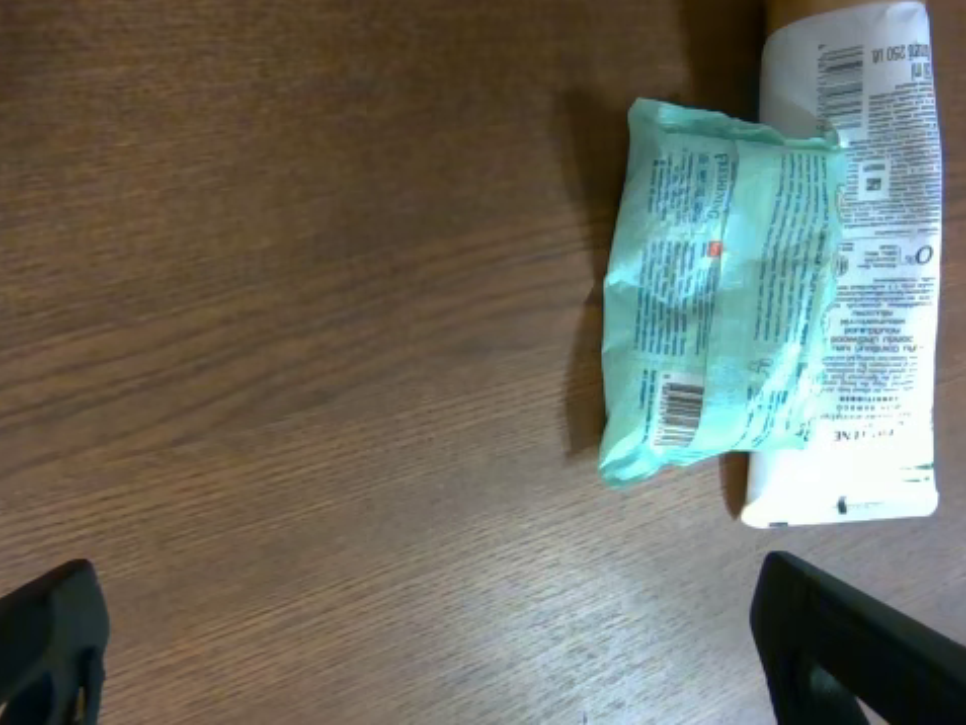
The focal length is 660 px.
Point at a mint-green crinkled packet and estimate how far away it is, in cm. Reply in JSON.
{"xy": [721, 272], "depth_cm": 21.3}
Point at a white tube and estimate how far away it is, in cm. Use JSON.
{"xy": [847, 77], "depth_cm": 21.8}
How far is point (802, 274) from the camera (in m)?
0.21
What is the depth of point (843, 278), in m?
0.23
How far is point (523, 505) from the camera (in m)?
0.22
